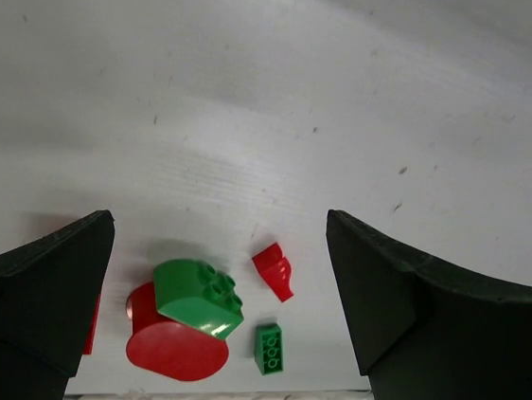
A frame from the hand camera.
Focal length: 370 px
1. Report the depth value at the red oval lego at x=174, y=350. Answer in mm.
Roughly 202 millimeters from the viewpoint.
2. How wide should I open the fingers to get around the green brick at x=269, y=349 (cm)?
Just about 2 centimeters.
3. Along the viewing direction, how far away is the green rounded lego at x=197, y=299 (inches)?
Approximately 8 inches.
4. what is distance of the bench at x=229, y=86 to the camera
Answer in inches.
Approximately 7 inches.
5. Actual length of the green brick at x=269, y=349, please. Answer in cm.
My estimate is 4 centimeters.
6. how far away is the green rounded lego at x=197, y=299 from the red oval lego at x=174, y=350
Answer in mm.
About 36 millimeters apart.
